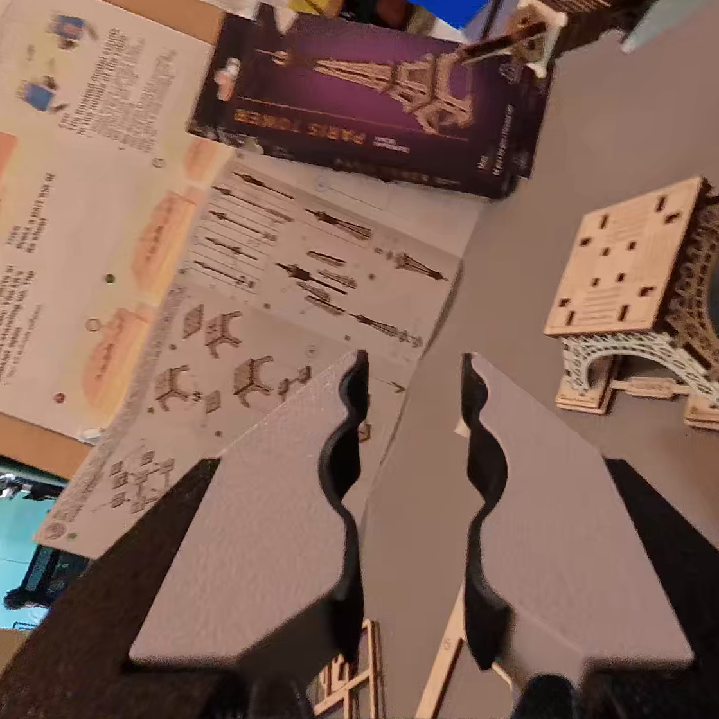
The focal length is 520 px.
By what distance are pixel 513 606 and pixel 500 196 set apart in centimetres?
30.2

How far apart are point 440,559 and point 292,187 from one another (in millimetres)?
248

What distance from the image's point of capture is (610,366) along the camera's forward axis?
187 mm

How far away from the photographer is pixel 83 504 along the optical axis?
29.7 cm

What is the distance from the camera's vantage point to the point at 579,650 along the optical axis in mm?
58

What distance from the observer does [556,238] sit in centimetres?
26.0

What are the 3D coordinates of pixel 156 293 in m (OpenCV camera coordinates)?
(-0.134, -0.041, 0.377)

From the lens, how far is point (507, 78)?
13.19 inches

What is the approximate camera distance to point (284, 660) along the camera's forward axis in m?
0.06

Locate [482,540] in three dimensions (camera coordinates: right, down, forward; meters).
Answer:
(0.019, 0.028, 0.074)

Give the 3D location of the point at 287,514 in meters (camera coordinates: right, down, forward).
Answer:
(-0.011, 0.026, 0.083)

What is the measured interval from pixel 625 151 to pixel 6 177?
15.60 inches

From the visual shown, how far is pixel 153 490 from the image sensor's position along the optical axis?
1.014ft

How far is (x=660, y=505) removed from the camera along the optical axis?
0.08m

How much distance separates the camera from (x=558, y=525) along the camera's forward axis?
0.250ft
